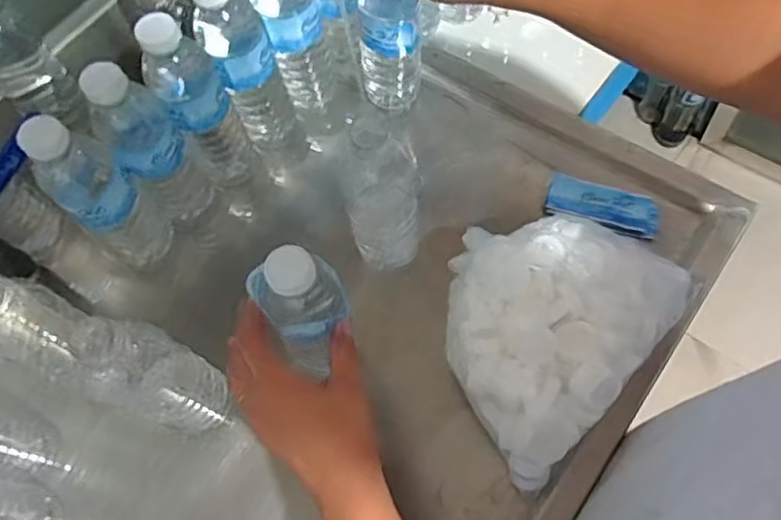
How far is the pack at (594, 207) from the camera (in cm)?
58.4
